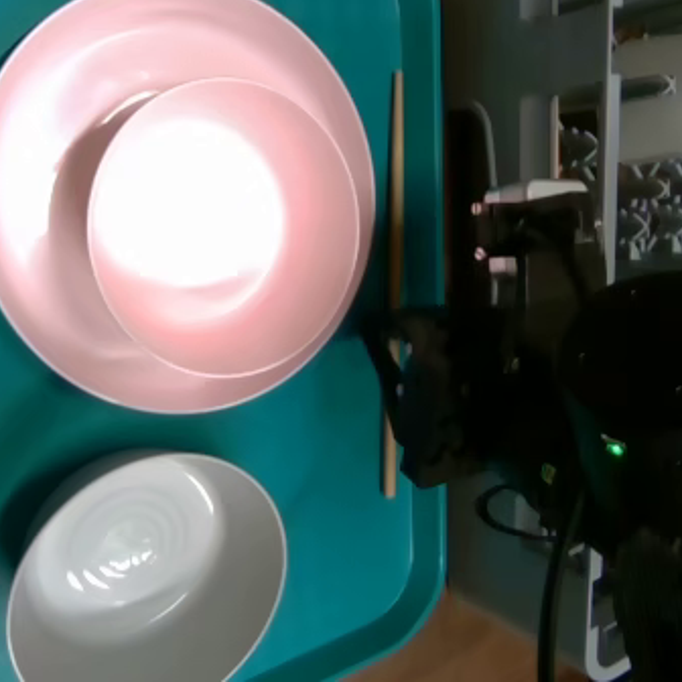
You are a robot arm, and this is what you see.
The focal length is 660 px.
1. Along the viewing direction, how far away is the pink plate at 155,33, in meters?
0.281m
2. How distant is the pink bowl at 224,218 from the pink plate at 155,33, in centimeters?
8.4cm
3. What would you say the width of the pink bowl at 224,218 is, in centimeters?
11.7cm
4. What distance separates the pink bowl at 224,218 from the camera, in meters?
0.310m
